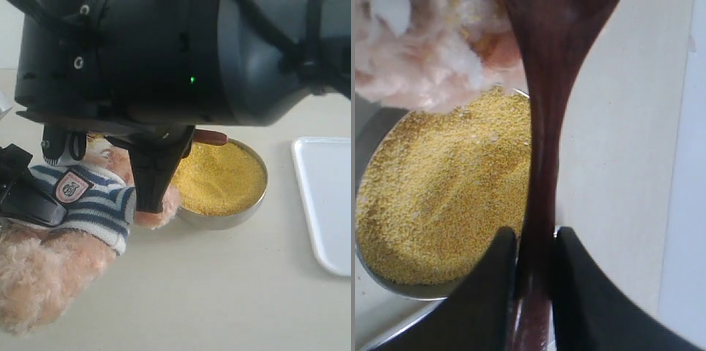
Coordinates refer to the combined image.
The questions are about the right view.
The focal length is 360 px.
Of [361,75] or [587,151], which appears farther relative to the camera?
[587,151]

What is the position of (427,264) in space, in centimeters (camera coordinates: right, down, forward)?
(-6.7, 5.8, 24.0)

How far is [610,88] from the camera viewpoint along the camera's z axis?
402mm

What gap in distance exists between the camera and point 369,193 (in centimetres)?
19.7

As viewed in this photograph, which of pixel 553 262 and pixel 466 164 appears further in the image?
pixel 466 164

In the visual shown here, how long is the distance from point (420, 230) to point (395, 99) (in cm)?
12.6

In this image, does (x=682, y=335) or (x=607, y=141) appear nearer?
(x=607, y=141)

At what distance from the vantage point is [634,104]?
44.6 centimetres

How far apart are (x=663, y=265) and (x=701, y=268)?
0.275 feet

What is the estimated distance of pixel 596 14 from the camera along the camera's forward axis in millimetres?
95

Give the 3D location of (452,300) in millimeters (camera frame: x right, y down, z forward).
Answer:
(-16, 26, 76)

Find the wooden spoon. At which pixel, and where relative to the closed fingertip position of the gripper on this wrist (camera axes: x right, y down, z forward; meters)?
(546, 132), offset (0.002, -0.039, -0.020)

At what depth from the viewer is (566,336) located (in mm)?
90

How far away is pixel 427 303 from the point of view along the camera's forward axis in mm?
336

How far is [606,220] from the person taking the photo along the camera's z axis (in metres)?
0.505

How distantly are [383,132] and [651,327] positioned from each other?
160 mm

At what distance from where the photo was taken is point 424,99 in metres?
0.129

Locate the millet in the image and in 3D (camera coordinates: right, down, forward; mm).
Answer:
(443, 197), at (-58, 15, 243)

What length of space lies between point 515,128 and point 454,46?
13.9cm
